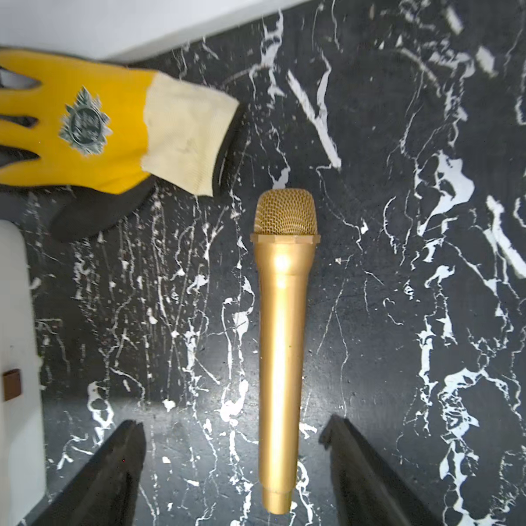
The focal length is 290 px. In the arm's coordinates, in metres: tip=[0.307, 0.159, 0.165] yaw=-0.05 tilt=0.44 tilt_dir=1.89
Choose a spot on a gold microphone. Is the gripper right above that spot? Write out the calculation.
Gold microphone: pixel (282, 340)
Where the gripper would land: (266, 332)
Error right in the image ~ 0.011 m
Error up in the image ~ -0.004 m
Image right, in the arm's axes = (cos(yaw), sin(yaw)) = (cos(-0.05), sin(-0.05)) = (0.999, -0.050)
Image up, in the arm's axes = (-sin(yaw), cos(yaw)) = (0.050, 0.999)
Move = error right * image right + error up * image up = 0.011 * (0.999, -0.050) + (-0.004) * (0.050, 0.999) = (0.011, -0.005) m
New position = tip + move = (0.307, 0.159) + (0.011, -0.005) = (0.318, 0.154) m
Length of the move = sqrt(0.011**2 + (-0.005)**2) = 0.012 m
Lined up (within 0.02 m)? 0.012 < 0.02, so yes
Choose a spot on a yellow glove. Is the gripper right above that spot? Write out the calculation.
Yellow glove: pixel (82, 132)
Where the gripper would land: (266, 332)
Error right in the image ~ -0.149 m
Error up in the image ~ 0.143 m
Image right, in the arm's axes = (cos(yaw), sin(yaw)) = (cos(-0.05), sin(-0.05)) = (0.999, -0.050)
Image up, in the arm's axes = (-sin(yaw), cos(yaw)) = (0.050, 0.999)
Move = error right * image right + error up * image up = -0.149 * (0.999, -0.050) + 0.143 * (0.050, 0.999) = (-0.142, 0.150) m
New position = tip + move = (0.307, 0.159) + (-0.142, 0.150) = (0.165, 0.309) m
Length of the move = sqrt((-0.142)**2 + 0.150**2) = 0.207 m
Lined up (within 0.02 m)? 0.207 >= 0.02, so no
